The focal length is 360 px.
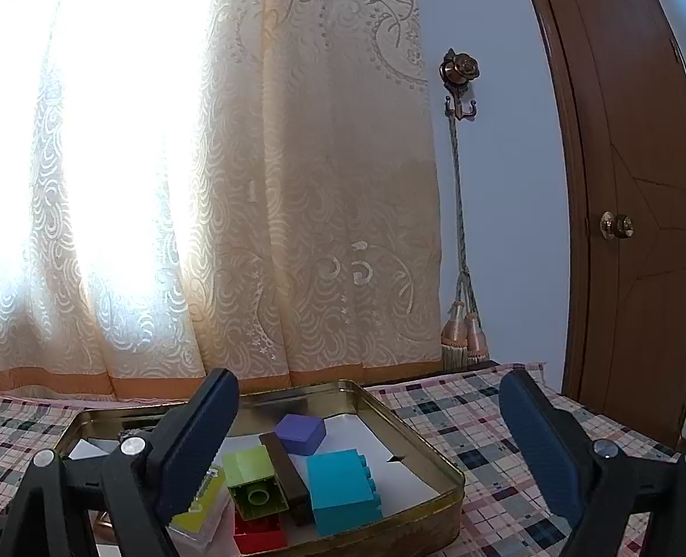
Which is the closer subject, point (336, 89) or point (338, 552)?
point (338, 552)

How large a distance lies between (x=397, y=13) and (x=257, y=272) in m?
0.384

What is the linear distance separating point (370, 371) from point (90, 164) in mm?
453

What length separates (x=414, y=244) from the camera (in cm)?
43.9

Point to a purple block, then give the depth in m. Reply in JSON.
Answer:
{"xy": [300, 434], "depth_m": 0.293}

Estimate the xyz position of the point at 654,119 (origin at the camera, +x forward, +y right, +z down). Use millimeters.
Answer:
(548, 749, -387)

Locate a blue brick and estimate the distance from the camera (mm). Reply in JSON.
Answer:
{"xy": [343, 492], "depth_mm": 196}

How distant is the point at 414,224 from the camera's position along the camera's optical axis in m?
0.434

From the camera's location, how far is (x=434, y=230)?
0.441 metres

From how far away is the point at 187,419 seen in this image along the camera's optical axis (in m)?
0.080

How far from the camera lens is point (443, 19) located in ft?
1.588

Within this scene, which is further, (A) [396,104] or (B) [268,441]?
(A) [396,104]

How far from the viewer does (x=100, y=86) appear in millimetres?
324

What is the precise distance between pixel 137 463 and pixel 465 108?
59.6 centimetres

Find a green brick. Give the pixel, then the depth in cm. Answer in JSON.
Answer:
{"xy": [255, 480], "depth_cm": 18.4}

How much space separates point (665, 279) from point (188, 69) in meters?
1.068

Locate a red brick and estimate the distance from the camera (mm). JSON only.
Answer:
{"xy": [259, 535], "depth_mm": 170}

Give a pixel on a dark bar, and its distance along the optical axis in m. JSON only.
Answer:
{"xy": [288, 477], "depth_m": 0.222}

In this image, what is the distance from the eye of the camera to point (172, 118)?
0.376 metres

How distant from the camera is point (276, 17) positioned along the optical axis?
351 millimetres

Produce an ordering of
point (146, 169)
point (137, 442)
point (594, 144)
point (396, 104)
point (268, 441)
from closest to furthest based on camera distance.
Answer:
point (137, 442) → point (268, 441) → point (146, 169) → point (396, 104) → point (594, 144)

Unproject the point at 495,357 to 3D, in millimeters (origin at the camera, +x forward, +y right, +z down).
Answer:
(561, 259, 136)
